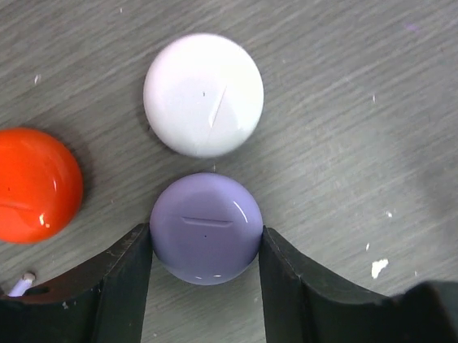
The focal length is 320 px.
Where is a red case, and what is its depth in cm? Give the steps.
Pixel: (21, 185)
Opposite edges: (20, 128), (20, 243)
Span in pixels = 243 - 128 = 115 px
Real span ≈ 4.8 cm
Distance from the camera = focal length × real span / span in pixels = 320 × 4.8 / 115 = 13.4 cm
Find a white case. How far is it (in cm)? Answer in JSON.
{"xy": [202, 94], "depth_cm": 12.5}
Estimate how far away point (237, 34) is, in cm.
13.9
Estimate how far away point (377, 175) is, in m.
0.150
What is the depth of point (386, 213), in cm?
15.3
